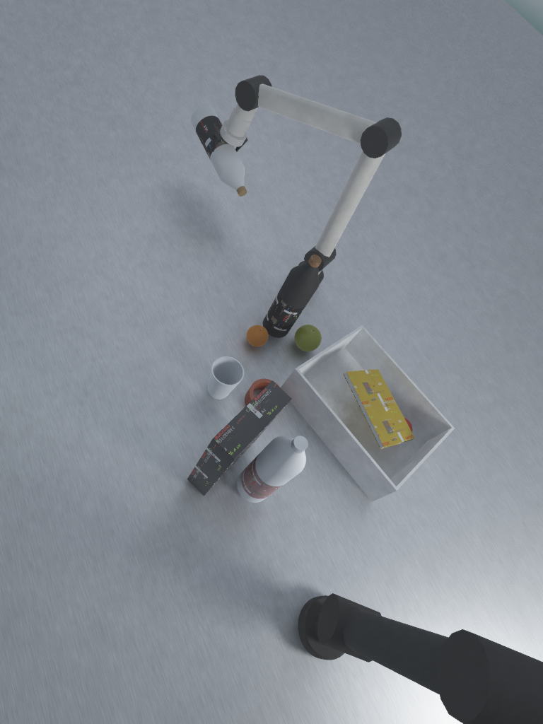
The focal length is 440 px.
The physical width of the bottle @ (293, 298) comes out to 3 inches.
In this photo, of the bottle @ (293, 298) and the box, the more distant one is the bottle.
